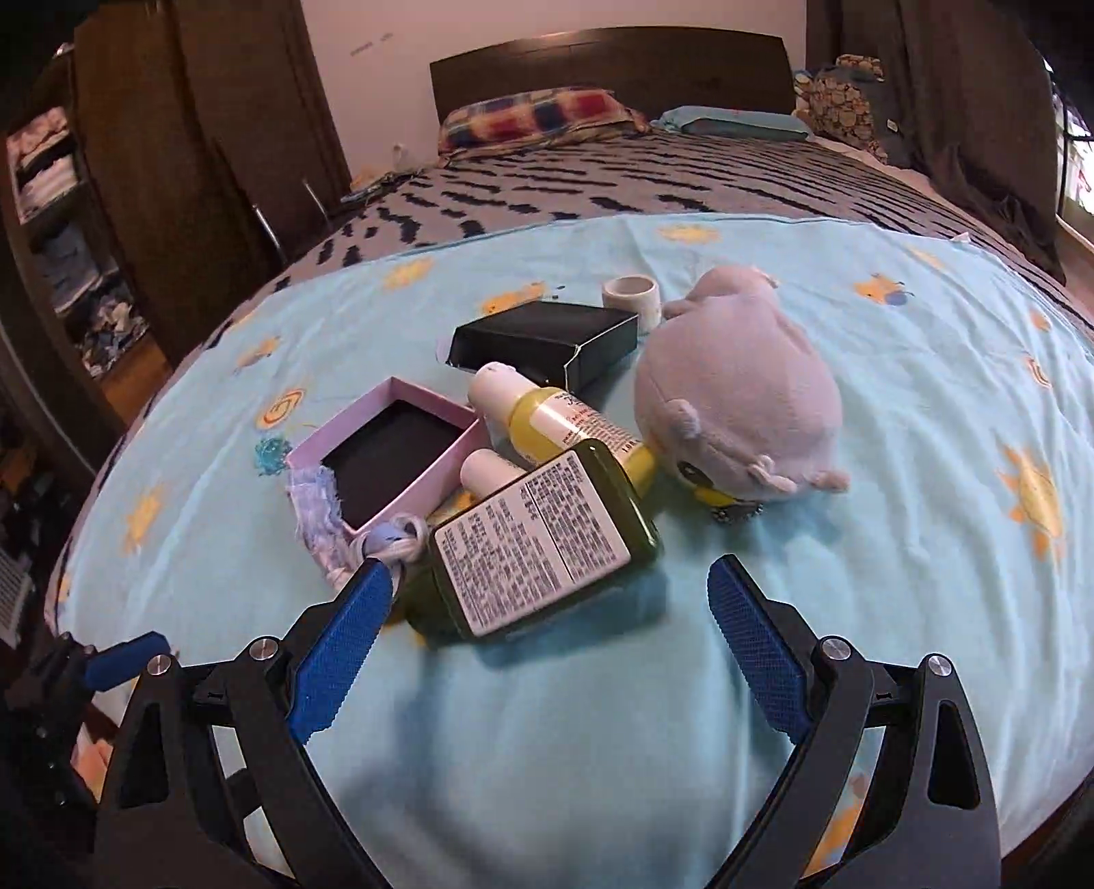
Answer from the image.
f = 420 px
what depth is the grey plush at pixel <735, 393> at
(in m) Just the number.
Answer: 0.108
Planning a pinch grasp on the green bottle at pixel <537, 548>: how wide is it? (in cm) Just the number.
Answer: 3.7
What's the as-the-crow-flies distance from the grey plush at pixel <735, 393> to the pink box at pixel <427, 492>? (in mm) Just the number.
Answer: 117
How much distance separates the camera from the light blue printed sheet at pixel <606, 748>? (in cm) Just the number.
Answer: 9.3
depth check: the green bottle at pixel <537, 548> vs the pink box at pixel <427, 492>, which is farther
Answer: pink box
